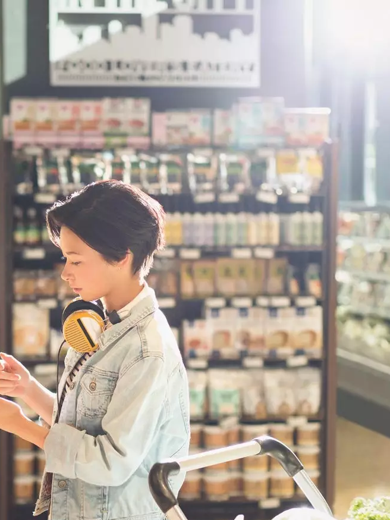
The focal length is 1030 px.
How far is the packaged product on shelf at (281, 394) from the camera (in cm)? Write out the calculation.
Edges: (279, 369), (281, 419)
True size ≈ 28.6 cm
Size in pixels = √((281 − 279)² + (419 − 369)²) = 50 px
Depth = focal length × true size ÷ size in pixels = 1030 × 28.6 ÷ 50 = 589.2 cm
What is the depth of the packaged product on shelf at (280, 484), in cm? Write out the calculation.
Edges: (280, 469), (280, 499)
True size ≈ 17.1 cm
Size in pixels = 499 − 469 = 30 px
Depth = focal length × true size ÷ size in pixels = 1030 × 17.1 ÷ 30 = 587.1 cm
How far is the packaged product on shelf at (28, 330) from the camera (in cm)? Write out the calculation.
Edges: (30, 303), (30, 357)
True size ≈ 30.4 cm
Size in pixels = 357 − 303 = 54 px
Depth = focal length × true size ÷ size in pixels = 1030 × 30.4 ÷ 54 = 579.9 cm
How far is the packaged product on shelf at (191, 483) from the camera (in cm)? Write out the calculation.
Edges: (191, 471), (190, 500)
True size ≈ 16.7 cm
Size in pixels = √((191 − 190)² + (500 − 471)²) = 29 px
Depth = focal length × true size ÷ size in pixels = 1030 × 16.7 ÷ 29 = 593.1 cm
